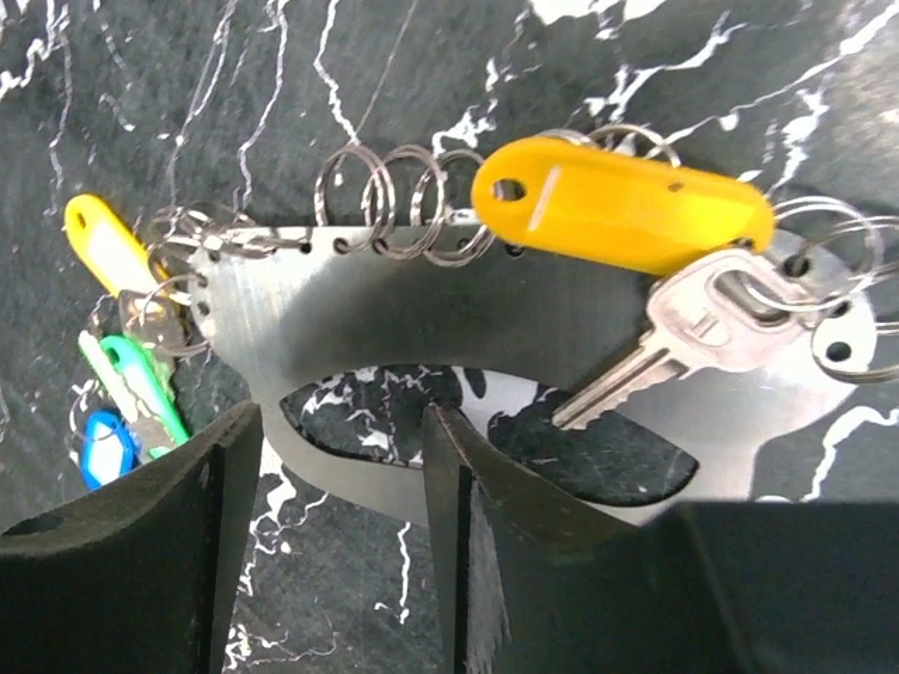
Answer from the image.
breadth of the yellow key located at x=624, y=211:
0.7 inches.
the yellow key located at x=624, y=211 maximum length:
1.9 inches.
